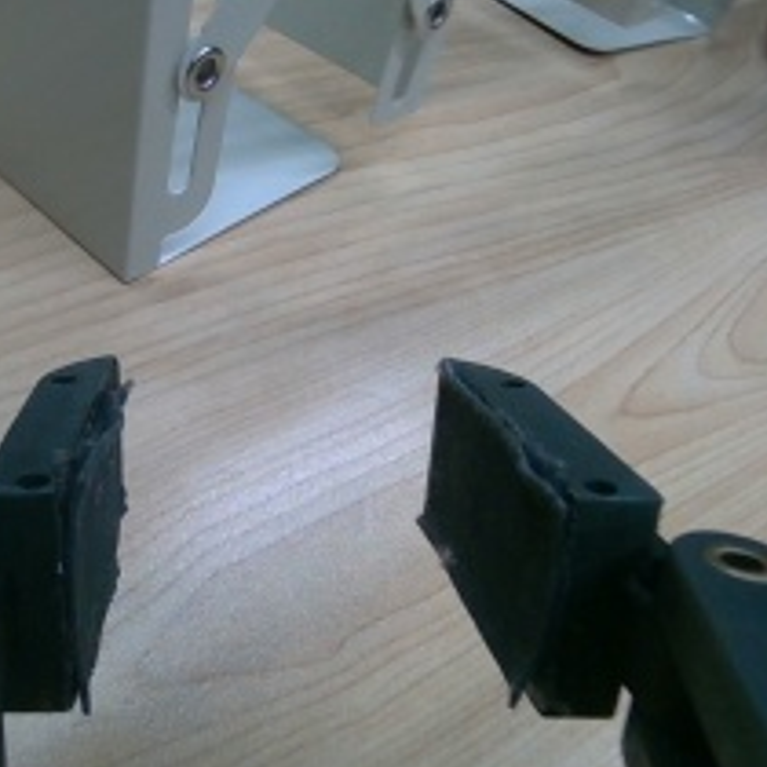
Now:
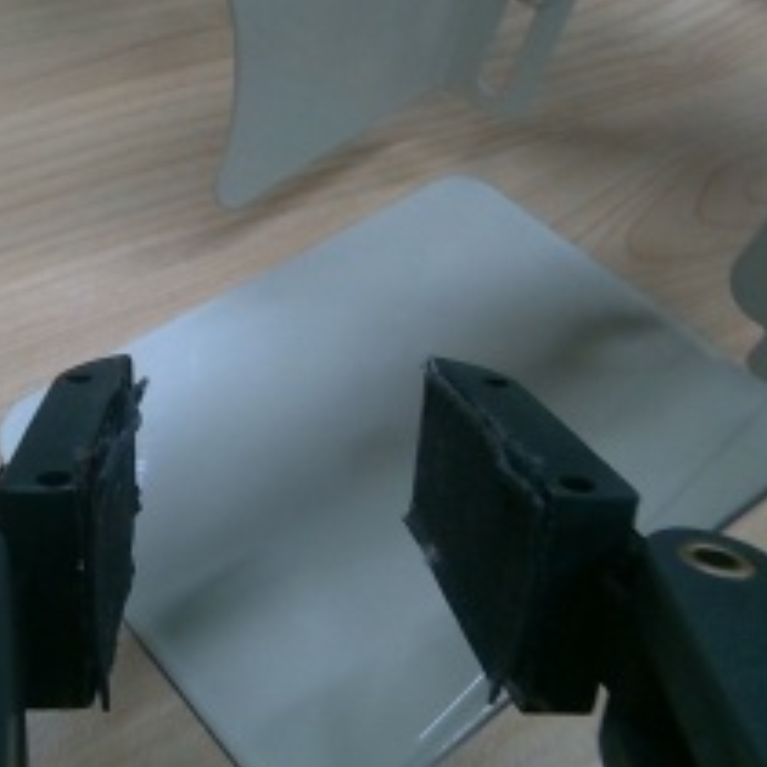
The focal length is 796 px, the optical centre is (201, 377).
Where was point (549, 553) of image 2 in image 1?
on the gripper
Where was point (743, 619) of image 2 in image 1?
on the gripper
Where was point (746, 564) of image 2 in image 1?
on the gripper
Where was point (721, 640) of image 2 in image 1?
on the gripper
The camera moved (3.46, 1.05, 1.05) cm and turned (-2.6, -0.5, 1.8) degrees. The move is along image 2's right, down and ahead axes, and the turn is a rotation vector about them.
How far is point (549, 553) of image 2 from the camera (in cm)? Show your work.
Match in image 1: it moves with the camera, so can't triangulate
Estimated depth ≈ 7.1 cm
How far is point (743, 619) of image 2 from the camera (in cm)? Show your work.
Match in image 1: it moves with the camera, so can't triangulate
Estimated depth ≈ 5.9 cm
